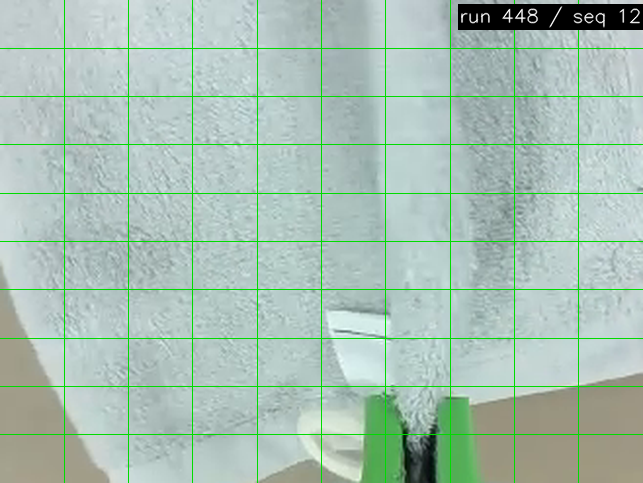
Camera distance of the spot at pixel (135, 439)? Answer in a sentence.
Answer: From the look of it, the spot at pixel (135, 439) is 219 mm from the camera.
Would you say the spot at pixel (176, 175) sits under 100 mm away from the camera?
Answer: no
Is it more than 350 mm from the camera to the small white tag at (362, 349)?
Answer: no
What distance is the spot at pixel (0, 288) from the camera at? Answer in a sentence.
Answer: The distance from the camera to the spot at pixel (0, 288) is 209 mm.
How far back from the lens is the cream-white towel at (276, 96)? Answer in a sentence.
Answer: The z-distance from the camera to the cream-white towel at (276, 96) is 177 mm.
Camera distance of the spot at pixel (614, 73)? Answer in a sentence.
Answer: The picture puts the spot at pixel (614, 73) at a depth of 164 mm.
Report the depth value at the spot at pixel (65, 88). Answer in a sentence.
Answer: The spot at pixel (65, 88) sits 183 mm from the camera.
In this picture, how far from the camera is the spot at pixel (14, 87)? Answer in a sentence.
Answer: The camera depth at the spot at pixel (14, 87) is 185 mm.
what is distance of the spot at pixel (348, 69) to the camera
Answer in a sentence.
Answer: The z-distance from the camera to the spot at pixel (348, 69) is 172 mm.
